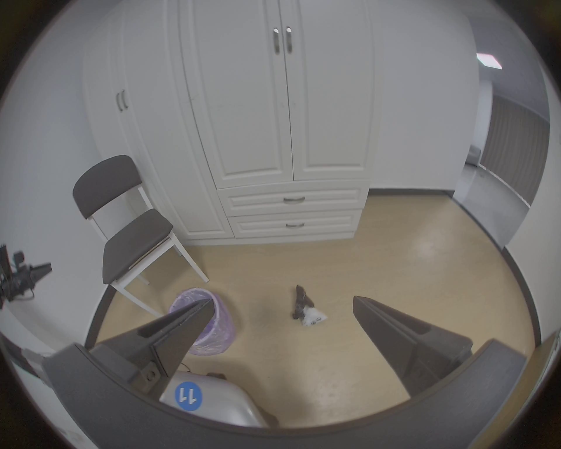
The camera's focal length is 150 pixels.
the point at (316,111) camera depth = 50.8 centimetres
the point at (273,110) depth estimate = 51.3 centimetres
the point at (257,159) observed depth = 65.1 centimetres
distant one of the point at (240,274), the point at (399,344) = the point at (240,274)
